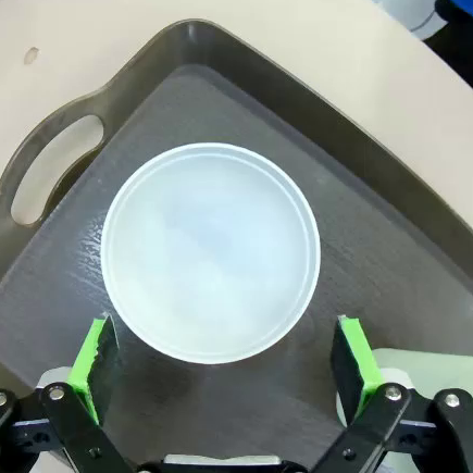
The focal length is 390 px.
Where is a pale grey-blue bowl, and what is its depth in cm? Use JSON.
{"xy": [210, 250], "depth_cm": 24.3}
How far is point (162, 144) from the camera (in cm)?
25.8
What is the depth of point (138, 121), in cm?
25.9
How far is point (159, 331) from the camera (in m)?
0.201
